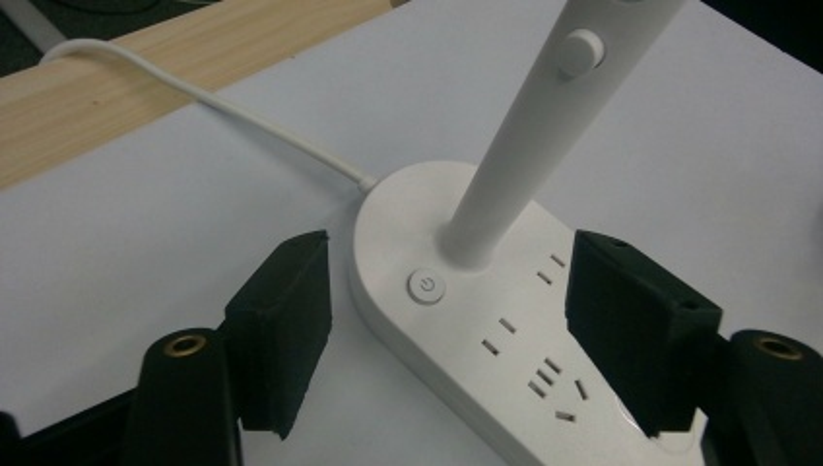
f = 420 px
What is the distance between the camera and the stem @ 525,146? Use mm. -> about 123 mm
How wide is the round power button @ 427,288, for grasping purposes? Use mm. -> about 16 mm
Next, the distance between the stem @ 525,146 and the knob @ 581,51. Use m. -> about 0.034 m
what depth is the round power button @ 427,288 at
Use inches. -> about 7.0 in
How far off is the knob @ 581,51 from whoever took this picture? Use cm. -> about 9.2 cm
